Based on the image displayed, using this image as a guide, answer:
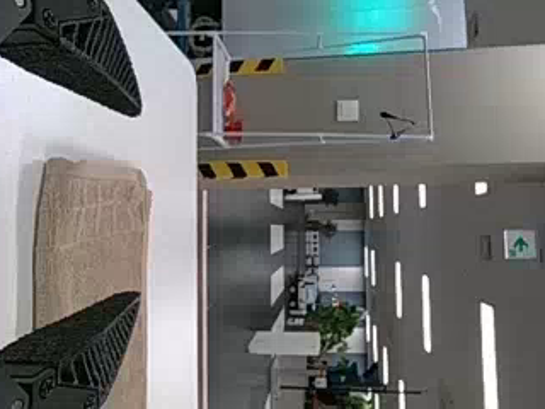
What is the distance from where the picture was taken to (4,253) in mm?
266

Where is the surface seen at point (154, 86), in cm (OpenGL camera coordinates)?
(-15.7, 15.8, -49.4)

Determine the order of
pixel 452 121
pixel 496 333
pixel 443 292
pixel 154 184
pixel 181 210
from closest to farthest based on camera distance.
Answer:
pixel 154 184, pixel 181 210, pixel 452 121, pixel 496 333, pixel 443 292

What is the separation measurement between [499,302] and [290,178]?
2.65 meters

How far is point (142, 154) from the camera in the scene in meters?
0.46

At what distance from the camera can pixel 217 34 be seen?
74.62 inches

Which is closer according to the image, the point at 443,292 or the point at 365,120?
the point at 365,120

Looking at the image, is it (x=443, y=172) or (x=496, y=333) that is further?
(x=496, y=333)

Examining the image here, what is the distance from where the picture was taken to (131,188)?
0.42 meters

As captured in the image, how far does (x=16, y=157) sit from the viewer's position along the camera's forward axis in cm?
27.9

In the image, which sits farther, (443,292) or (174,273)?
(443,292)

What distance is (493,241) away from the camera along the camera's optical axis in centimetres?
361.6

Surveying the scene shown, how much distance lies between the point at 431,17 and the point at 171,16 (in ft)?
5.30

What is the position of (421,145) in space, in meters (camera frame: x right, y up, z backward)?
(0.837, 0.330, -2.035)

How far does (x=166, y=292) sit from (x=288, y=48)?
200.5cm

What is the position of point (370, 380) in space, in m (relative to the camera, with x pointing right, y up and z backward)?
(1.724, -3.097, -6.404)

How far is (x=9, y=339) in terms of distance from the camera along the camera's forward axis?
269 mm

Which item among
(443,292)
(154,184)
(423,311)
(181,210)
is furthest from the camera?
(423,311)

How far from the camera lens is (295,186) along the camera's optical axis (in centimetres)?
280.4

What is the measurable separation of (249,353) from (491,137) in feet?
12.72

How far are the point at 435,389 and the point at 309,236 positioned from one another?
6126 millimetres

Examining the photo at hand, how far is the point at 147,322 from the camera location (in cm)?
44.9

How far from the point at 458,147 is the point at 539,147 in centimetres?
41.9
